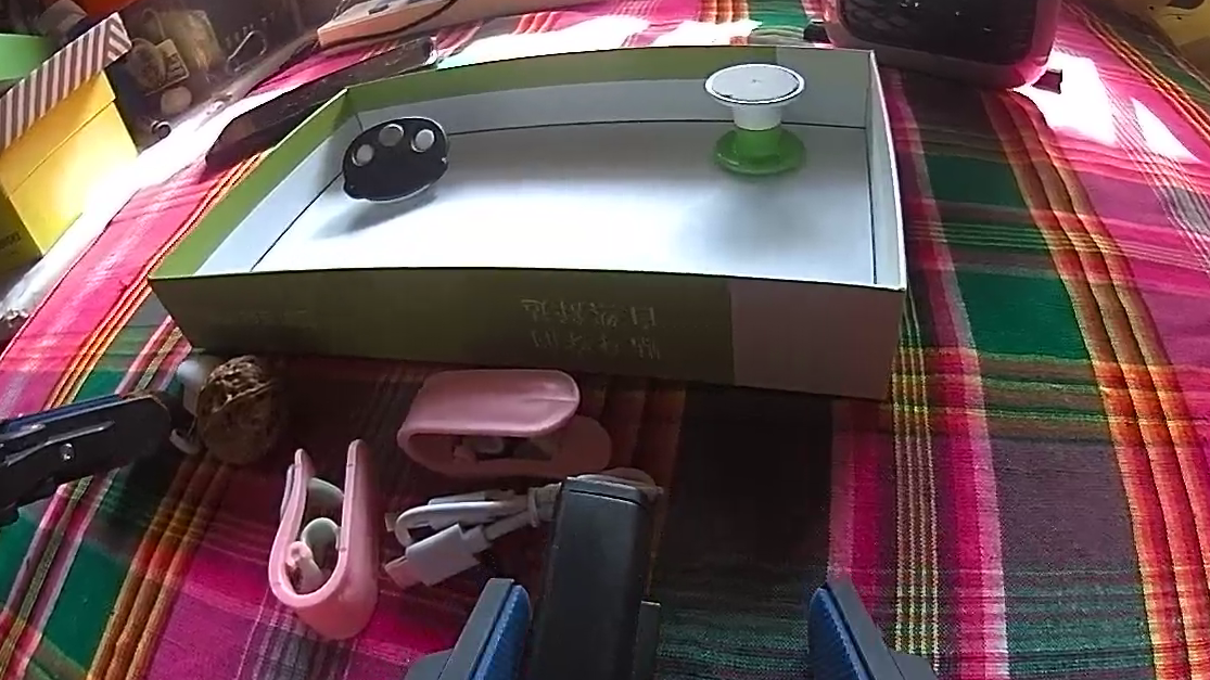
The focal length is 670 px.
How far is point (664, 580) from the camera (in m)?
0.138
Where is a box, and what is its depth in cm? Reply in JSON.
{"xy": [581, 235], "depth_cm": 21.3}
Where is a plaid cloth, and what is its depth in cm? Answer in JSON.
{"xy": [1166, 479], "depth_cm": 13.4}
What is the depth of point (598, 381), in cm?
17.4
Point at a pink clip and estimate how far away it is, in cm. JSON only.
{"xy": [472, 421], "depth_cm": 14.1}
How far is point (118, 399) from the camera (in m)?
0.151
